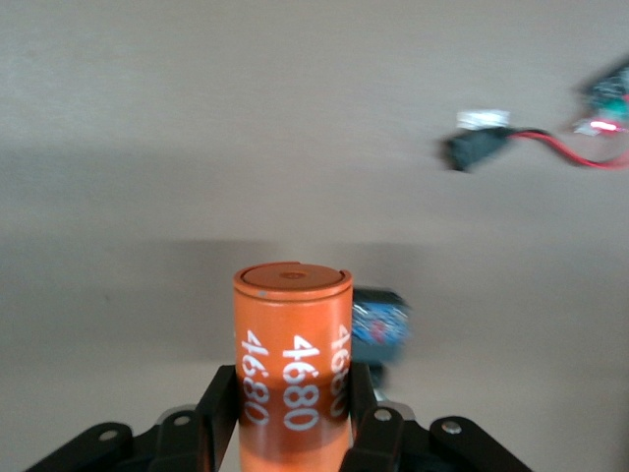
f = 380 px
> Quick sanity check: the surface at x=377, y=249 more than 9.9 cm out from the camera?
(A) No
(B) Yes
B
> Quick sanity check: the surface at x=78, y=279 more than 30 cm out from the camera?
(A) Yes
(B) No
B
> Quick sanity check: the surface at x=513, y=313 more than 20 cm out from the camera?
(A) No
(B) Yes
B
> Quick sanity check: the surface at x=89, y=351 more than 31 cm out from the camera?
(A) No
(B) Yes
A
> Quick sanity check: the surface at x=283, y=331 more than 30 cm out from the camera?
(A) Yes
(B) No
B
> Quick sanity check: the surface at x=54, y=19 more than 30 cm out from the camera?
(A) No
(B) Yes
A
